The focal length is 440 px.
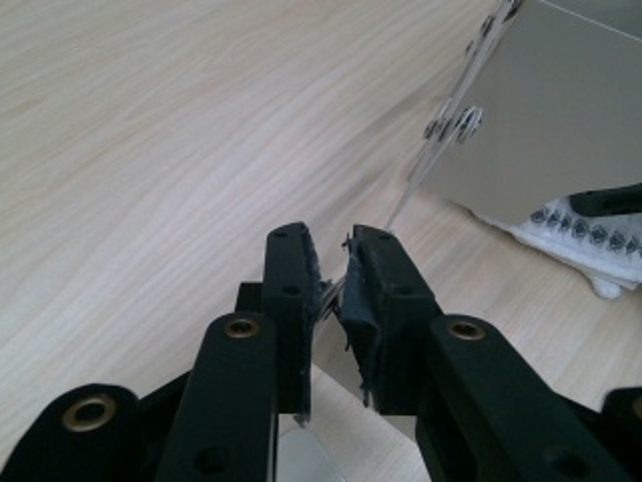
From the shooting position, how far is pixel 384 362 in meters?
0.081

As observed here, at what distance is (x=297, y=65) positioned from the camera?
348 millimetres

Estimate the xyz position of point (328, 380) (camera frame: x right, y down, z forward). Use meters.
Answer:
(0.004, 0.080, 0.250)

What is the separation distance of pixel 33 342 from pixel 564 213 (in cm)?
33.8

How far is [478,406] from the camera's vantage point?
57 millimetres

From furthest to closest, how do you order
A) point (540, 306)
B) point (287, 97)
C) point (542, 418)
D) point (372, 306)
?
point (287, 97) → point (540, 306) → point (372, 306) → point (542, 418)

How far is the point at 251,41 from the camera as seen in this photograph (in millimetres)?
353

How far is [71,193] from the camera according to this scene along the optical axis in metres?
0.275

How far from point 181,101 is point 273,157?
8.4cm

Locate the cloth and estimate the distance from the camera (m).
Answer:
(616, 246), 0.294 m

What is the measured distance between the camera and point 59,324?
0.791 feet

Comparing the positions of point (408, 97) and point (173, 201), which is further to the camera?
point (408, 97)

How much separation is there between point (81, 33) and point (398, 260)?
14.16 inches

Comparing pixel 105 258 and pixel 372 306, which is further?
pixel 105 258

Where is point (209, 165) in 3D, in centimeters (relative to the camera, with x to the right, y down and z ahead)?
(-7.8, -5.2, 29.8)

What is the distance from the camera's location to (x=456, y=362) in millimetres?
66

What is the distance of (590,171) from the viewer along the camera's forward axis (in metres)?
0.215
